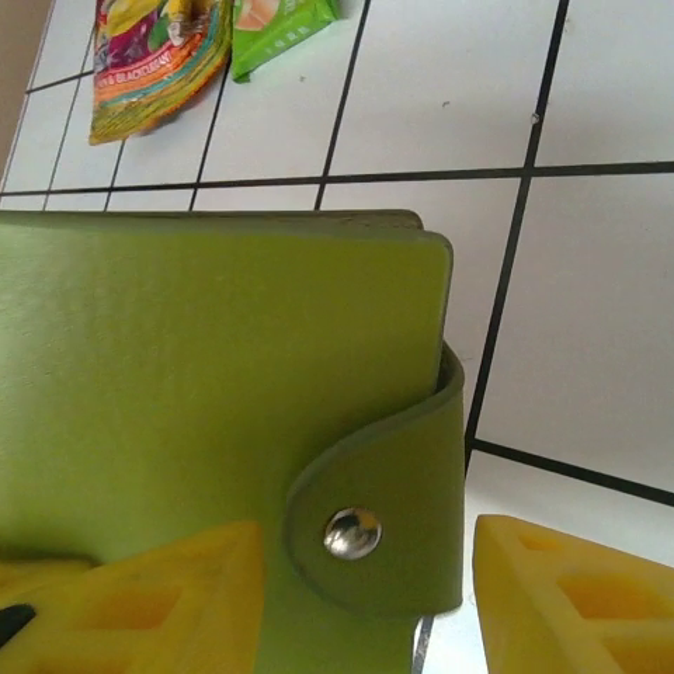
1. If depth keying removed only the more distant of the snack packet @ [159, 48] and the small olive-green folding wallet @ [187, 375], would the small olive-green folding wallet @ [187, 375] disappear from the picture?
no
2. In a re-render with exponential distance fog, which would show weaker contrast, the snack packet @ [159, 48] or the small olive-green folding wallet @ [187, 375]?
the snack packet
